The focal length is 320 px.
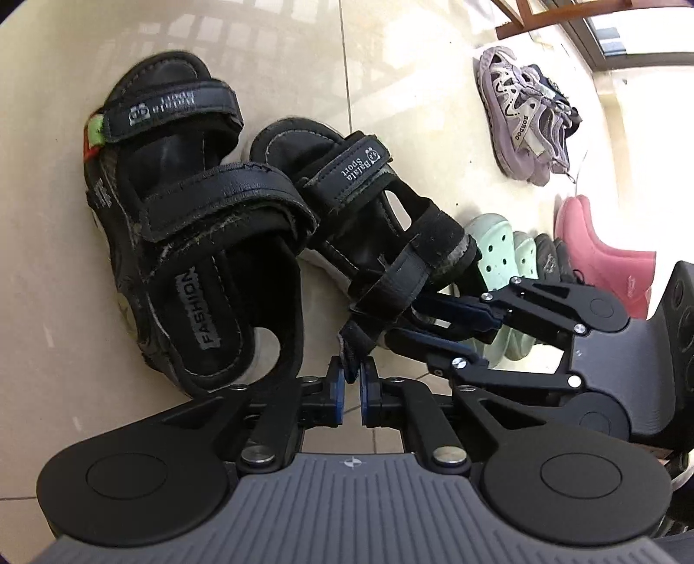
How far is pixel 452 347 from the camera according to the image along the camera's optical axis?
169 millimetres

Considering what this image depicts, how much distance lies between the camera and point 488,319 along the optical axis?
0.590 ft

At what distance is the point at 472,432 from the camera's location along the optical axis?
7.6 centimetres

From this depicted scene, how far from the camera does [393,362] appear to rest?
0.911 ft

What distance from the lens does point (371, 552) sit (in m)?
0.036

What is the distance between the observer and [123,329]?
0.149 meters

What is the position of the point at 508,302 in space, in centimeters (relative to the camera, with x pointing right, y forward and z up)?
(9.2, 18.2, -1.0)

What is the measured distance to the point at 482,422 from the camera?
7.2 cm

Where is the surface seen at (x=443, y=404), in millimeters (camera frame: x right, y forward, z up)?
(27, 92, -36)

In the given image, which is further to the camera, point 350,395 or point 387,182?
point 350,395

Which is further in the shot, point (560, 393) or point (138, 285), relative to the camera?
point (560, 393)

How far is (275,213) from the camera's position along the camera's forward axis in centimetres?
12.1

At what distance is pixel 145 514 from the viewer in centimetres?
3.8

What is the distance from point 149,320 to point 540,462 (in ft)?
0.435

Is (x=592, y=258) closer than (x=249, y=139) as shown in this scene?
No

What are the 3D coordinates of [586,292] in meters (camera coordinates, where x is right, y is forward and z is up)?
(0.151, 0.175, -0.005)

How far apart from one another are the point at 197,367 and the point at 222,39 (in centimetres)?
21.2

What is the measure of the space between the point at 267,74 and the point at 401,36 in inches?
6.47

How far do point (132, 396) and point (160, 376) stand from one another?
0.076ft

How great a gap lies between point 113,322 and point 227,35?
0.200m

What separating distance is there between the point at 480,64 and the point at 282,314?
1.286 feet

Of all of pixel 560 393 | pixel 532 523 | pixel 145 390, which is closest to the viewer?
pixel 532 523

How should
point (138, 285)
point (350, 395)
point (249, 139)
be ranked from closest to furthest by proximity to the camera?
point (138, 285), point (249, 139), point (350, 395)
